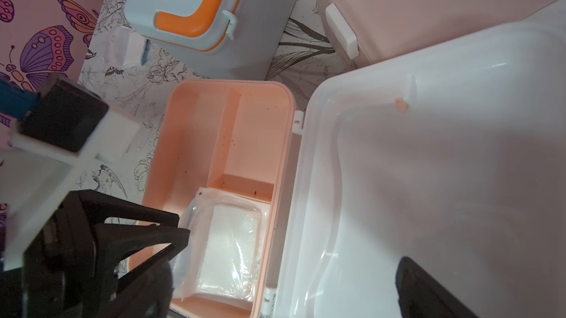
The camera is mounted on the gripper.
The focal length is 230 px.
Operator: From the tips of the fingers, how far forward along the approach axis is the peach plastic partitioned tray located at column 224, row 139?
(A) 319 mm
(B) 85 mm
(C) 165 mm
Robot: (C) 165 mm
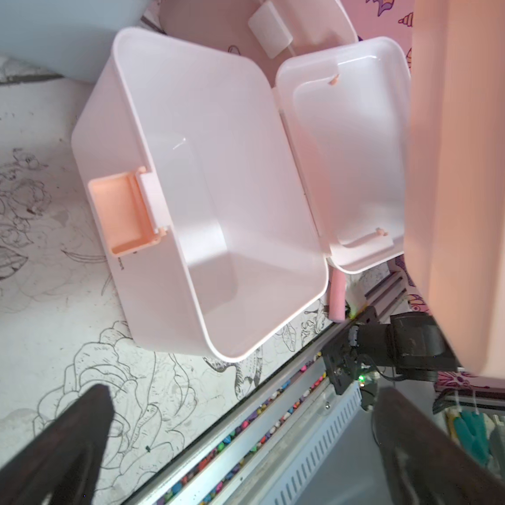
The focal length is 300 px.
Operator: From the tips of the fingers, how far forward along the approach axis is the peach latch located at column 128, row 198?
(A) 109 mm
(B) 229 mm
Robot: (A) 109 mm
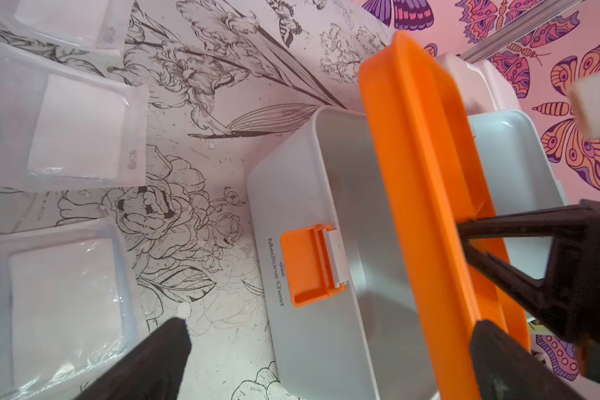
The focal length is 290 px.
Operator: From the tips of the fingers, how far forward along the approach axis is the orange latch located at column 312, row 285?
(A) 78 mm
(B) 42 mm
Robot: (A) 78 mm
